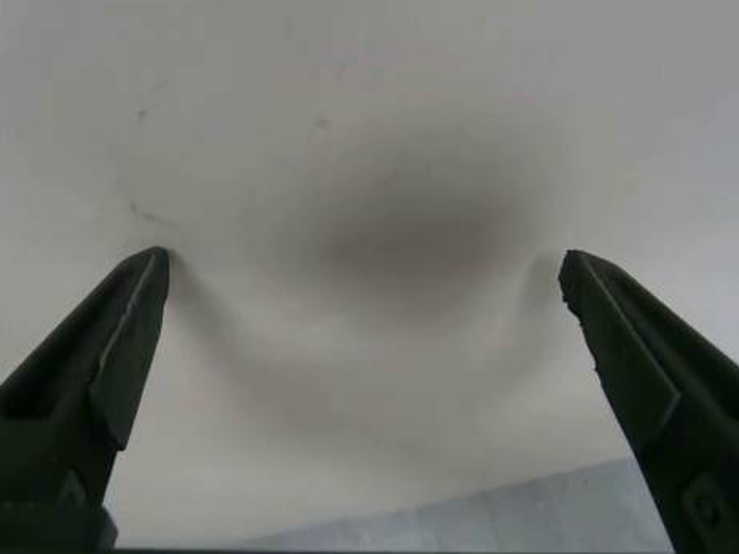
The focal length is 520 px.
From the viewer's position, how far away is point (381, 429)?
9.78 inches

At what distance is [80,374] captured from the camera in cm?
8.8

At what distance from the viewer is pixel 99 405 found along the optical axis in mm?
88

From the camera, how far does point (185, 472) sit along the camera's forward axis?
0.264m

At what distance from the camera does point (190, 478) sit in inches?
10.69

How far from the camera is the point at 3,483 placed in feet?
0.209

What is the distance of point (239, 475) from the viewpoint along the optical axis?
273 mm

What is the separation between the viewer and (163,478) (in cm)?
26.8

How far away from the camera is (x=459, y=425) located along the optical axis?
10.21 inches
